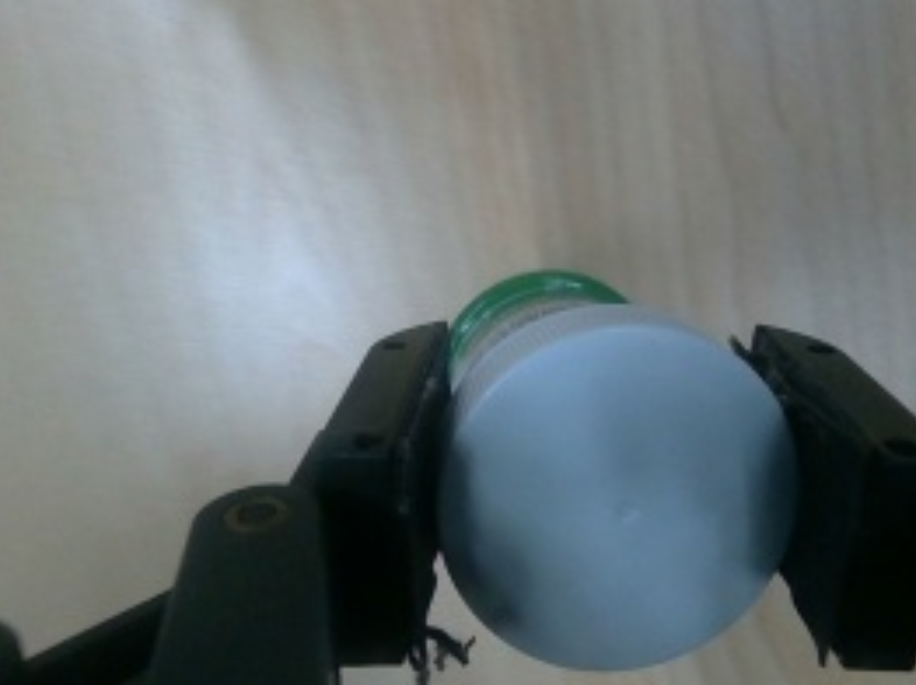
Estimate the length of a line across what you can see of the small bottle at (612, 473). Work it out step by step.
True span ≈ 3.9 cm
Edges: (445, 460), (794, 489)
Span in pixels = √((794 − 445)² + (489 − 460)²) = 350 px
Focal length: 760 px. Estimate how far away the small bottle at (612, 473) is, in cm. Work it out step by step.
Depth = focal length × true span / span in pixels = 760 × 3.9 / 350 = 8.5 cm
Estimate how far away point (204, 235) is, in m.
0.191
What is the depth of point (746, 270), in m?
0.198
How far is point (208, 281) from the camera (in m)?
0.194
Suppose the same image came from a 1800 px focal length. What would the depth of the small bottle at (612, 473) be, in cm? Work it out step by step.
Depth = focal length × true span / span in pixels = 1800 × 3.9 / 350 = 20.1 cm
